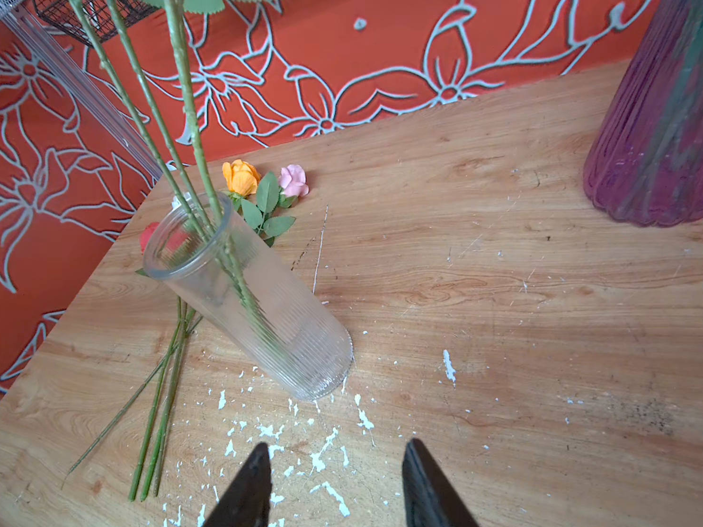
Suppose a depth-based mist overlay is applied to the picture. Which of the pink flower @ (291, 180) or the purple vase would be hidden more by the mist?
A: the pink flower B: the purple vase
A
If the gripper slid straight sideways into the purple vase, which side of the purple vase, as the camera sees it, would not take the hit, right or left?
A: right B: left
A
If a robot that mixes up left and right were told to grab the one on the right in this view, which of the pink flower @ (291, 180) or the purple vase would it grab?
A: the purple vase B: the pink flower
B
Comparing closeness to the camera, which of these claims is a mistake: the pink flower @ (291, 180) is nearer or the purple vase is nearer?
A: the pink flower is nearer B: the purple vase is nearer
A
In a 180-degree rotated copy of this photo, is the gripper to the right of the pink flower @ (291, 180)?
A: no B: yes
A
